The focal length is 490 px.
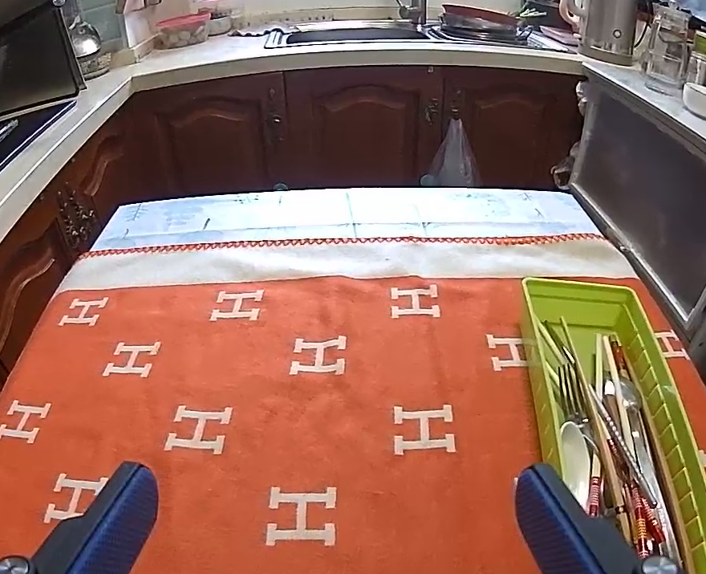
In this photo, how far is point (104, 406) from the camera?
379mm

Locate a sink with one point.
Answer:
(360,34)

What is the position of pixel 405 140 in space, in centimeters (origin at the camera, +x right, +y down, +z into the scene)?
(12.7, -35.3, 115.7)

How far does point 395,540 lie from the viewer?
29.3cm

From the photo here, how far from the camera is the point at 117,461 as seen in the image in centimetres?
33.7

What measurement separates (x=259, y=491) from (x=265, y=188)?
3.132 feet

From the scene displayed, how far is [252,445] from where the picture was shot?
1.163ft

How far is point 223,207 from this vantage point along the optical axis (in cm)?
64.9

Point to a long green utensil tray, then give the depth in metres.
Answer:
(687, 443), 0.292 metres

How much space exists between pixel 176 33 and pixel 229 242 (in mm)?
971

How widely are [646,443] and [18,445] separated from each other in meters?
0.53

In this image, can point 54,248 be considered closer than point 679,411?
No

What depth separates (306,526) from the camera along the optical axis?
0.30 m

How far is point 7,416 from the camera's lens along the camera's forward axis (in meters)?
0.36

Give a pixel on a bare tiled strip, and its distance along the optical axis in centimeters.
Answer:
(344, 214), 62.3 centimeters

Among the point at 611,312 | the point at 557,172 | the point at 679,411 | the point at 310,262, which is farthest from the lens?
the point at 557,172

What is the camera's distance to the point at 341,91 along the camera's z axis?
1.07m

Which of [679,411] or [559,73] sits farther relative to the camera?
[559,73]

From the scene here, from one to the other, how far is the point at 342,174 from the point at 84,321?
82.5 centimetres

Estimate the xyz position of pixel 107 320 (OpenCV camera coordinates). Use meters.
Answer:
(-0.253, 0.031, 0.465)
